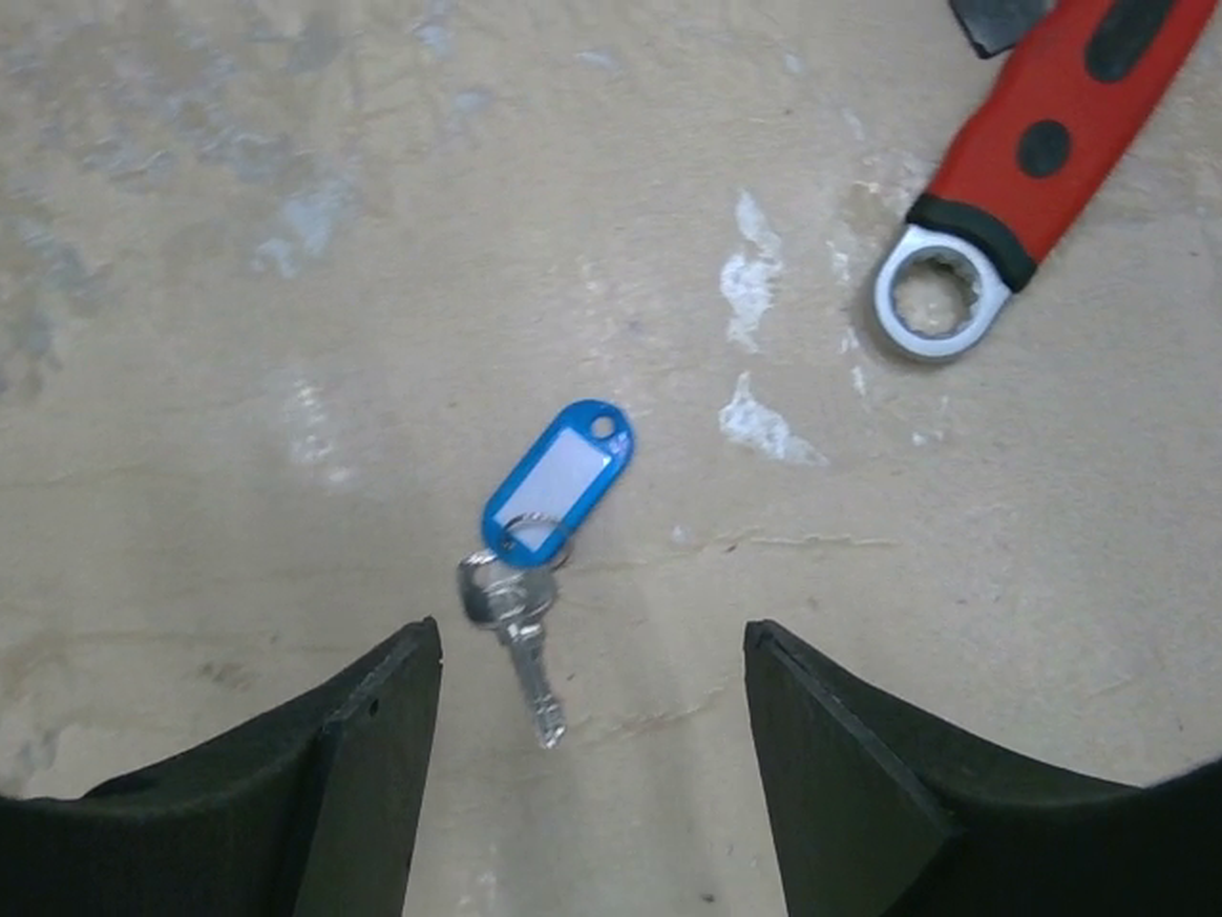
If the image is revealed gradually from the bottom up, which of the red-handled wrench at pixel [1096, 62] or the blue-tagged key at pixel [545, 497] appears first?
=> The blue-tagged key.
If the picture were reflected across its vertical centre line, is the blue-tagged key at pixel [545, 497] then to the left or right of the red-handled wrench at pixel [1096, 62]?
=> Right.
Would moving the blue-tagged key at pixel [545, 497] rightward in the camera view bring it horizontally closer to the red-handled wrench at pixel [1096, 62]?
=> Yes.
